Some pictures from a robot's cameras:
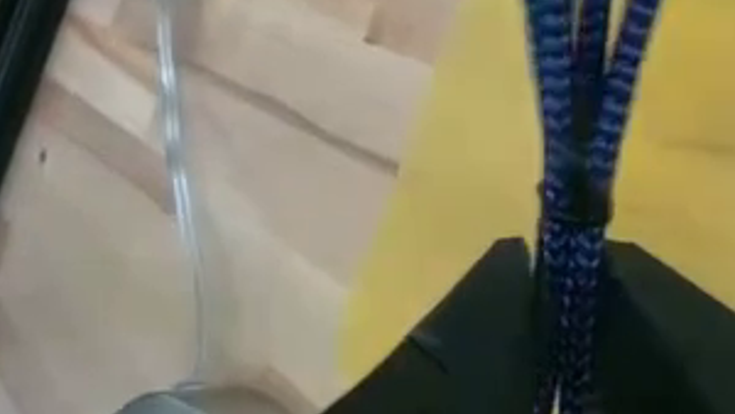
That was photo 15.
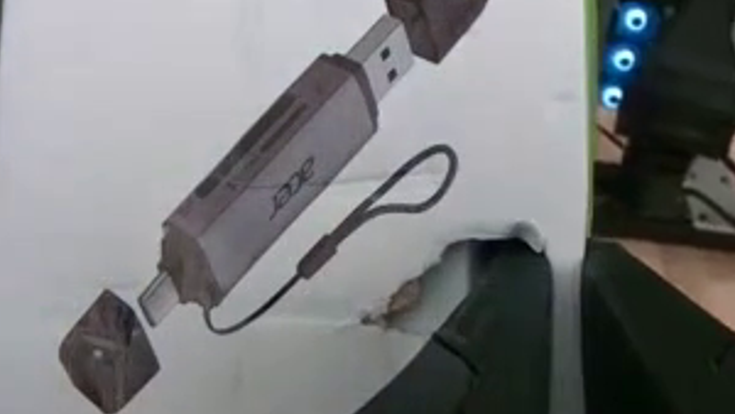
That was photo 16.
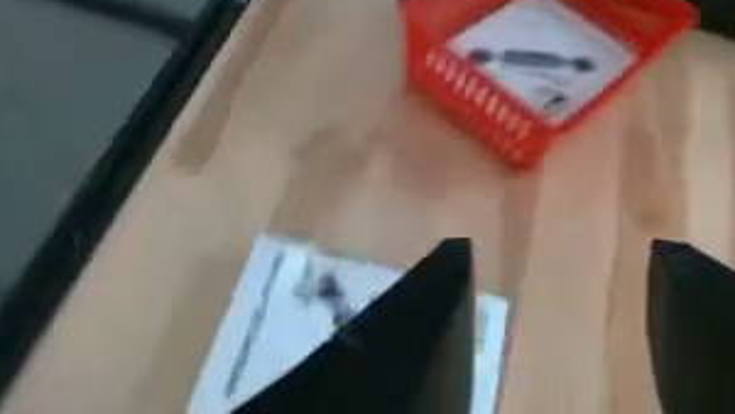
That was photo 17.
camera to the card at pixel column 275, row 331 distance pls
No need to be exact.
Roughly 34 cm.
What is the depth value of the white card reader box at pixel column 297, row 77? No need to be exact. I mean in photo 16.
I'd estimate 12 cm.
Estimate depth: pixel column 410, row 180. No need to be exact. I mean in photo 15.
I'd estimate 29 cm.
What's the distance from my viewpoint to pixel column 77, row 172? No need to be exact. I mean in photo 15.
Roughly 49 cm.
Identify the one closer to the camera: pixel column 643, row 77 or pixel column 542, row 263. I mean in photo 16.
Pixel column 542, row 263, it seems.
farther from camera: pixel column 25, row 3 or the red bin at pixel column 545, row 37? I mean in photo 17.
I think pixel column 25, row 3.
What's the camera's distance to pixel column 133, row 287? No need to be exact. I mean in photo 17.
Close to 36 cm.
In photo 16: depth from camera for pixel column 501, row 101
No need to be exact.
Pixel column 501, row 101 sits about 11 cm away.
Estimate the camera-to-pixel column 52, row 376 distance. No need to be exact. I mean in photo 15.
46 cm.
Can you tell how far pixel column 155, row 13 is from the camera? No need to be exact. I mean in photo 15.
45 cm.
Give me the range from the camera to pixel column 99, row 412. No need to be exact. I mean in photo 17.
Approximately 33 cm.
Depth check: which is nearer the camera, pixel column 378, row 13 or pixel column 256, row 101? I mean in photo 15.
The closer one is pixel column 378, row 13.
